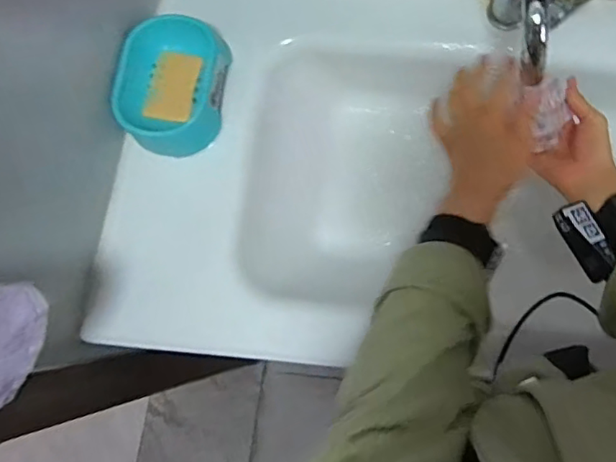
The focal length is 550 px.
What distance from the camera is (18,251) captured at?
616 mm

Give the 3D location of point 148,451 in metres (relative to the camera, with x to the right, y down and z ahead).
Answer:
(-0.345, 0.494, 1.480)

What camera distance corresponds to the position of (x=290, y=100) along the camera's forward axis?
0.728m

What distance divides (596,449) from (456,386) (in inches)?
4.26

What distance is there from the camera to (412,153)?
0.777 m

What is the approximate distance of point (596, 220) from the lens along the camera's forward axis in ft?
1.504

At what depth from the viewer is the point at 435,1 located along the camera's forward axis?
65.4 centimetres

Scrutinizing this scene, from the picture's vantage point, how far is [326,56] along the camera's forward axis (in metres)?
0.714

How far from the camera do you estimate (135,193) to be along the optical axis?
72.8cm

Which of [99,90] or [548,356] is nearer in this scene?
[548,356]

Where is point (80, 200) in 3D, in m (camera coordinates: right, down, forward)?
(-0.242, -0.041, 0.679)

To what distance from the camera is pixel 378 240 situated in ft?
2.560

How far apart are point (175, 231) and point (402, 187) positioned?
0.993 feet

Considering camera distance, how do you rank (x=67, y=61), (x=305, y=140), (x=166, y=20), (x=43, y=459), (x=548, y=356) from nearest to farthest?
(x=548, y=356) → (x=67, y=61) → (x=166, y=20) → (x=305, y=140) → (x=43, y=459)

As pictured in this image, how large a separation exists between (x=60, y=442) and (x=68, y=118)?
1.124 meters

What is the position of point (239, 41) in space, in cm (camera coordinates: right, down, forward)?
(-8.5, -24.7, 71.7)

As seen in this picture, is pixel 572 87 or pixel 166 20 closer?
pixel 572 87

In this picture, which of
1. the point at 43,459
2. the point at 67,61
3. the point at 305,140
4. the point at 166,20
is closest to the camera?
the point at 67,61

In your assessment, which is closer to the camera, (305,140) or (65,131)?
(65,131)

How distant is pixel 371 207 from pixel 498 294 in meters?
0.211

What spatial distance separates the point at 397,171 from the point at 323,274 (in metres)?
0.175

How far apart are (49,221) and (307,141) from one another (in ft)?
0.980

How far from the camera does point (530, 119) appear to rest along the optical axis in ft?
1.682
